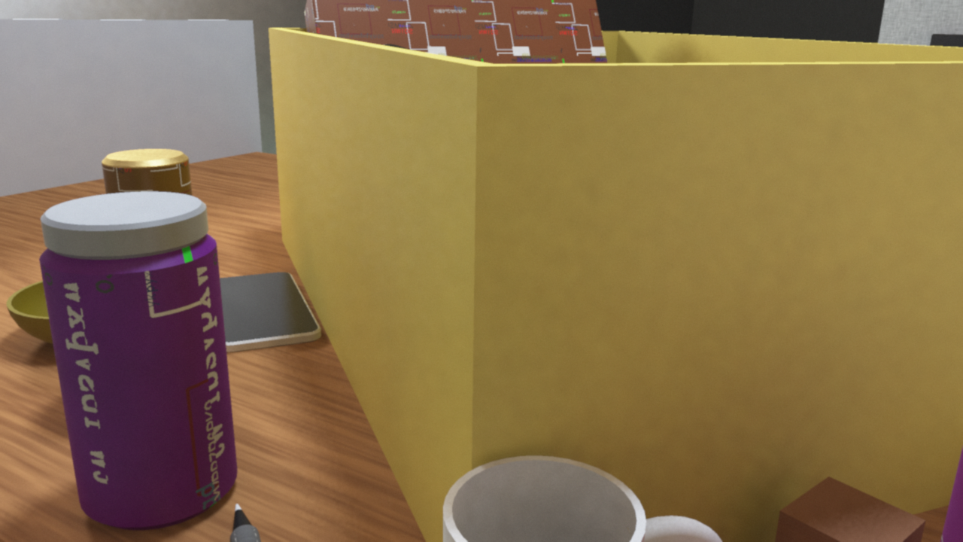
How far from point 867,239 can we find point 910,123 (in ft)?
0.160

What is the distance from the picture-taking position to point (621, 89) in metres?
0.267

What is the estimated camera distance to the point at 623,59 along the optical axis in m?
0.898

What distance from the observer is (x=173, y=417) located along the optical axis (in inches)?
14.03

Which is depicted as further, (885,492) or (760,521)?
(885,492)

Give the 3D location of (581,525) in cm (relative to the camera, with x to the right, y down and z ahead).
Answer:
(3.8, 9.5, 29.4)

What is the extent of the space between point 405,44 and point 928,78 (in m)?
0.523

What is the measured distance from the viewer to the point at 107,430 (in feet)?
1.148

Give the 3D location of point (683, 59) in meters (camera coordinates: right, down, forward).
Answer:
(0.204, -0.214, 0.791)

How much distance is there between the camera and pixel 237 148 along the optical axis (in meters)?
1.346

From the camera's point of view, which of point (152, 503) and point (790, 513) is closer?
point (790, 513)

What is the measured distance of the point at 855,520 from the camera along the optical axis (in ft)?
1.025

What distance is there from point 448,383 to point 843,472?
0.645 feet

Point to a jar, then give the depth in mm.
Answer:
(140, 355), 341 mm

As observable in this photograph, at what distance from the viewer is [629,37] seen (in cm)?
88.2

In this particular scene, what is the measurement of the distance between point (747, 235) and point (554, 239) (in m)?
0.083

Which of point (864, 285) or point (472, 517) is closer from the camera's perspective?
point (472, 517)

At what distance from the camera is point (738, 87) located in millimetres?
283
